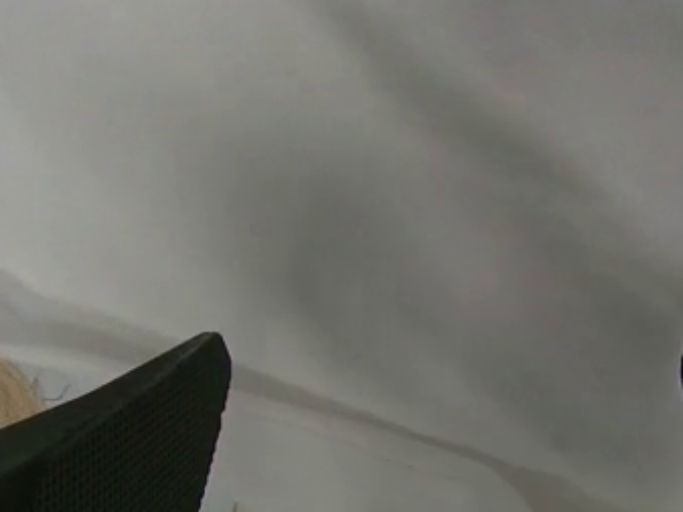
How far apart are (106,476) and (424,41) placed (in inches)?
3.75

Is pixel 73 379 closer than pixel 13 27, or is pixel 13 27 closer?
pixel 13 27

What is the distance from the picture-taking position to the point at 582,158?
14.8 centimetres

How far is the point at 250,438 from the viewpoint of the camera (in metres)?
0.20

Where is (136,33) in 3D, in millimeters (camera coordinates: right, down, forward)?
(-42, -47, 173)

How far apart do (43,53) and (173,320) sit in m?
0.07

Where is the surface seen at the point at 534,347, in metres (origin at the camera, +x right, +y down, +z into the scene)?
(0.041, 0.019, 0.165)

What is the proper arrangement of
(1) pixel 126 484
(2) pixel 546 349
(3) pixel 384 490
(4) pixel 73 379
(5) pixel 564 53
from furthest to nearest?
1. (4) pixel 73 379
2. (3) pixel 384 490
3. (2) pixel 546 349
4. (5) pixel 564 53
5. (1) pixel 126 484

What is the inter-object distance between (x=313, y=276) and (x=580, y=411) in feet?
0.21

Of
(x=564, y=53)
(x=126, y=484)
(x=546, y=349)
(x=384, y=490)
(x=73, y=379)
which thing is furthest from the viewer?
(x=73, y=379)

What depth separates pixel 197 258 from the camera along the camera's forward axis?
0.19 meters

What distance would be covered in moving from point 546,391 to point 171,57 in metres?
0.11

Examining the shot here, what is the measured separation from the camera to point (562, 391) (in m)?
0.17

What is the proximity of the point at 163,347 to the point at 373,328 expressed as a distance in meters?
0.05

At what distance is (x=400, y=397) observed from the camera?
0.592 feet

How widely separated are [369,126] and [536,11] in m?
0.04

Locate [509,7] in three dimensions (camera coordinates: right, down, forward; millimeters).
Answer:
(31, -46, 144)

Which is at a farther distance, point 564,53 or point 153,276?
point 153,276

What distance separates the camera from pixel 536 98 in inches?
5.82

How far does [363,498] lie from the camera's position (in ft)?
0.64

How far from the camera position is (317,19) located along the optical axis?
0.16m

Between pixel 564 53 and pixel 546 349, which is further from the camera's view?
pixel 546 349

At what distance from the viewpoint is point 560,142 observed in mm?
149
